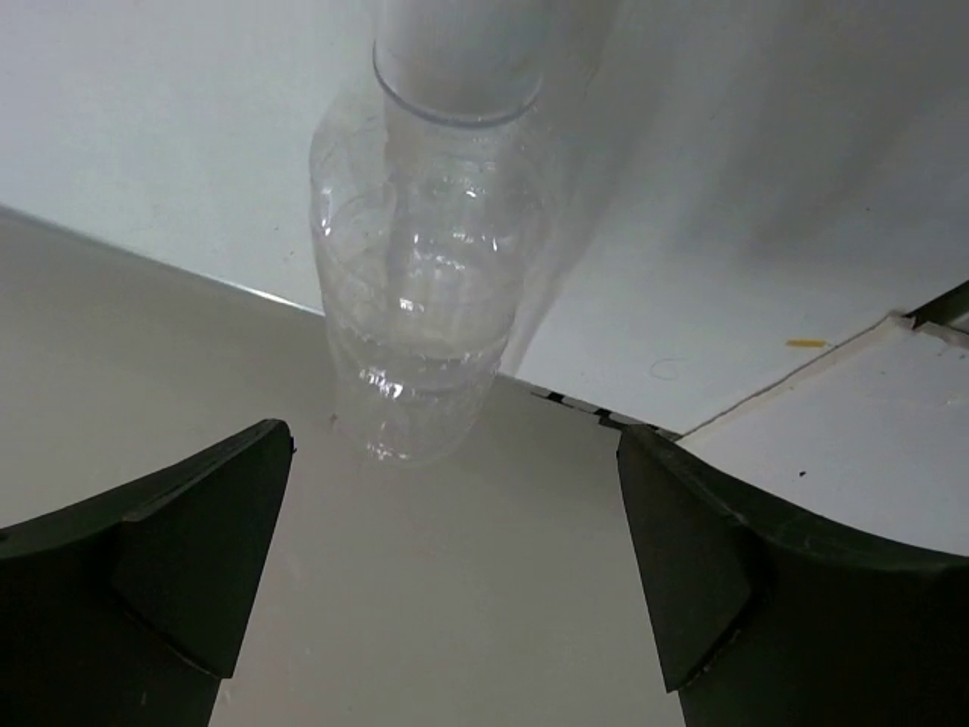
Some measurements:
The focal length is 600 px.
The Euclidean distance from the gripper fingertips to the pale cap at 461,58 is 93 mm.
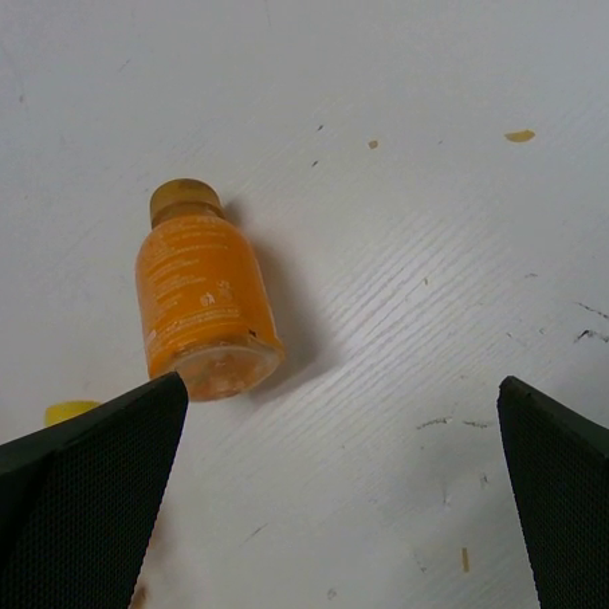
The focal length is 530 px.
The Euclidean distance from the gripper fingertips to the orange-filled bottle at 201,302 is 111 mm.
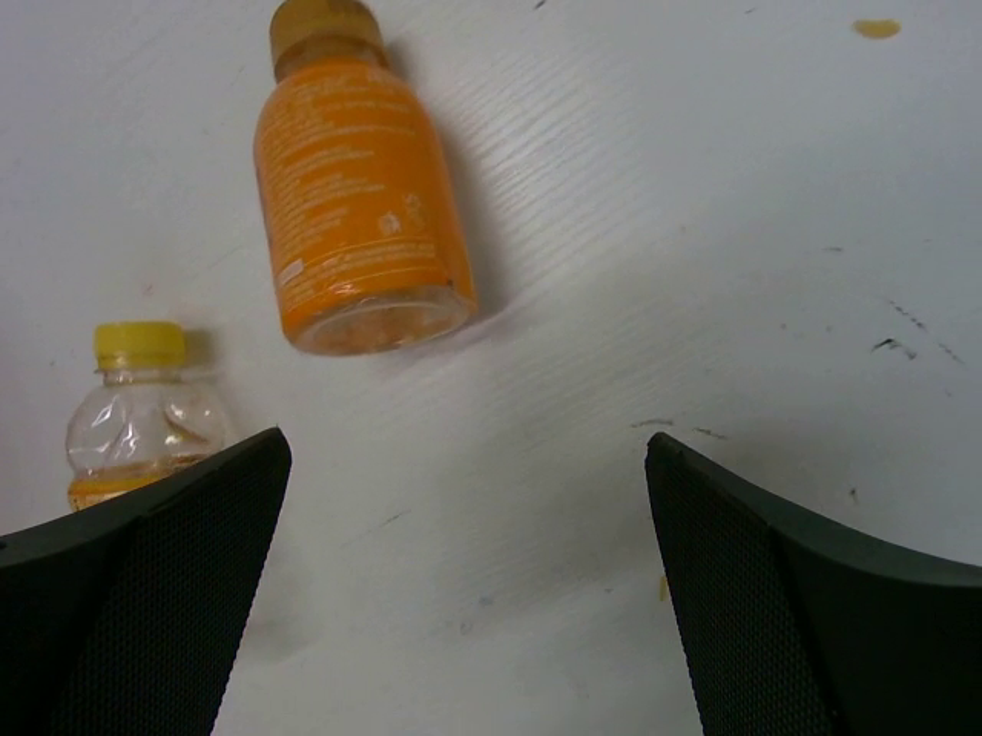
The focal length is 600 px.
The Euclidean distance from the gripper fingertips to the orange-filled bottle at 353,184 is 82 mm.
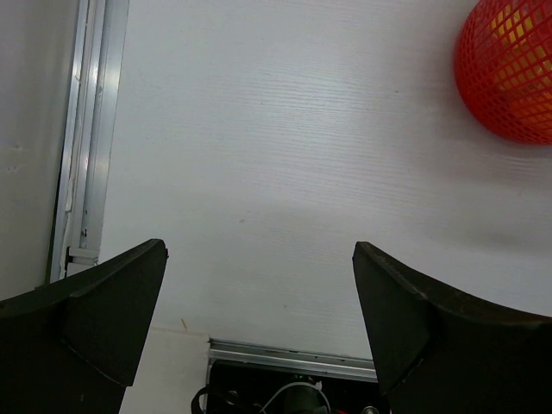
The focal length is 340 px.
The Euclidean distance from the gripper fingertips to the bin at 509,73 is 273 mm.
